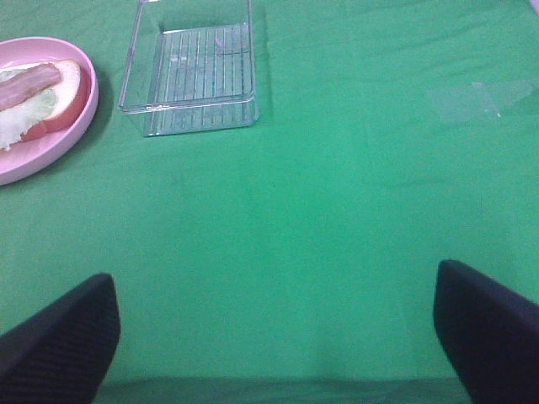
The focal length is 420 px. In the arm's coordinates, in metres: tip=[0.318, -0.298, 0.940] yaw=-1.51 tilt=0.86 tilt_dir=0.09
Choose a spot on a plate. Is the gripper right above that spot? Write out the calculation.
Plate: at (27, 157)
Spot straight below the gripper: (272, 369)
Offset right in the picture ≈ -0.243 m
Offset up in the picture ≈ 0.199 m
Picture right, in the arm's axes = (cos(yaw), sin(yaw)) = (cos(-1.51), sin(-1.51)) = (0.061, -0.998)
Picture up, in the arm's axes = (-sin(yaw), cos(yaw)) = (0.998, 0.061)
Move = offset right × picture right + offset up × picture up = -0.243 × (0.061, -0.998) + 0.199 × (0.998, 0.061) = (0.184, 0.255) m
Goal = tip + move = (0.318, -0.298) + (0.184, 0.255) = (0.502, -0.043) m
Distance to move = √(0.184² + 0.255²) = 0.314 m
Lined up (within 0.02 m)? 0.314 ≥ 0.02, so no
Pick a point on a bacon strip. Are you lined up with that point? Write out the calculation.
Bacon strip: at (42, 76)
Spot straight below the gripper: (272, 369)
Offset right in the picture ≈ -0.243 m
Offset up in the picture ≈ 0.291 m
Picture right, in the arm's axes = (cos(yaw), sin(yaw)) = (cos(-1.51), sin(-1.51)) = (0.061, -0.998)
Picture up, in the arm's axes = (-sin(yaw), cos(yaw)) = (0.998, 0.061)
Move = offset right × picture right + offset up × picture up = -0.243 × (0.061, -0.998) + 0.291 × (0.998, 0.061) = (0.276, 0.260) m
Goal = tip + move = (0.318, -0.298) + (0.276, 0.260) = (0.594, -0.038) m
Distance to move = √(0.276² + 0.260²) = 0.379 m
Lined up (within 0.02 m)? 0.379 ≥ 0.02, so no
